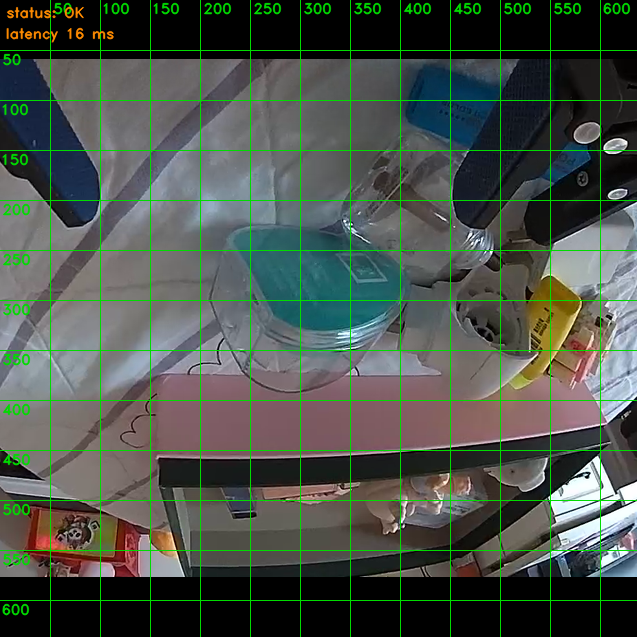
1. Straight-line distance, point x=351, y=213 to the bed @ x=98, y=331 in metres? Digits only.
0.12
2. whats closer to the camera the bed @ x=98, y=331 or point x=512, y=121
point x=512, y=121
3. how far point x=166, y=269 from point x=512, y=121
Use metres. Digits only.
0.13
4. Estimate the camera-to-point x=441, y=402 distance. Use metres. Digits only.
0.22
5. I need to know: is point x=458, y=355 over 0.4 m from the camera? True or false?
false
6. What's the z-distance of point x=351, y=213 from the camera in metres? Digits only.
0.15
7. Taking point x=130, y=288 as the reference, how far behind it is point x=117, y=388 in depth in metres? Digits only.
0.04
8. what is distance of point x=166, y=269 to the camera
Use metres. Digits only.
0.15
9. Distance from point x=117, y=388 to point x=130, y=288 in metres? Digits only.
0.07
